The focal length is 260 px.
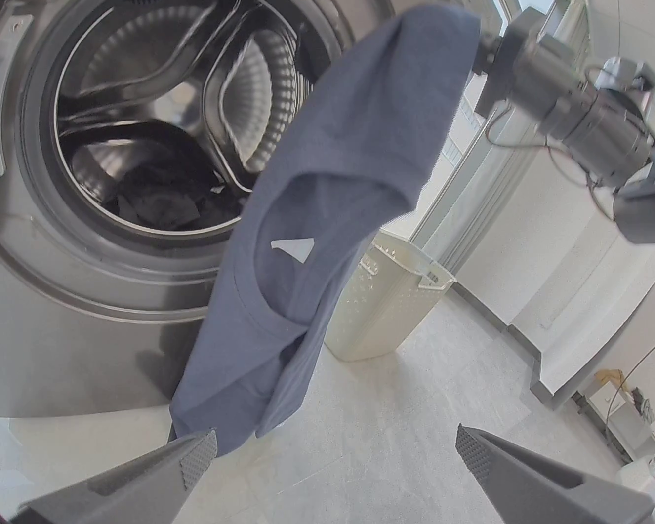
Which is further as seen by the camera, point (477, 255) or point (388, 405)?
point (477, 255)

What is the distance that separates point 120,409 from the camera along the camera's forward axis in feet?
1.028

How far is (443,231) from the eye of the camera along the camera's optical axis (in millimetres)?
1759

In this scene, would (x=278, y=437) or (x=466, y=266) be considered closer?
(x=278, y=437)

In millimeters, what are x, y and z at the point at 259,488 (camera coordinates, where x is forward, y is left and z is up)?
(324, 120, -381)

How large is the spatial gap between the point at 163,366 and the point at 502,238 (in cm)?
251.2

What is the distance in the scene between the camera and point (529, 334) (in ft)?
6.313

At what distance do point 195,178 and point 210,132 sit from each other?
0.093m

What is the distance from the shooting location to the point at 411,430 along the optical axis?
23.28 inches

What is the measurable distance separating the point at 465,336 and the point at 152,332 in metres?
1.612

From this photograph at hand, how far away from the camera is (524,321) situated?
195.6 centimetres

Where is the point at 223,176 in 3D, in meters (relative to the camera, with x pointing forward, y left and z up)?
(0.514, 0.217, 0.185)

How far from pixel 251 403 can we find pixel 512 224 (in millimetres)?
2463

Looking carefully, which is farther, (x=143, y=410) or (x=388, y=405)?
(x=388, y=405)

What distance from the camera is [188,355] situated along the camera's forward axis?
0.341m

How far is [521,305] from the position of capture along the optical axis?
6.192 ft

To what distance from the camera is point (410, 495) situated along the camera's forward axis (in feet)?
1.338
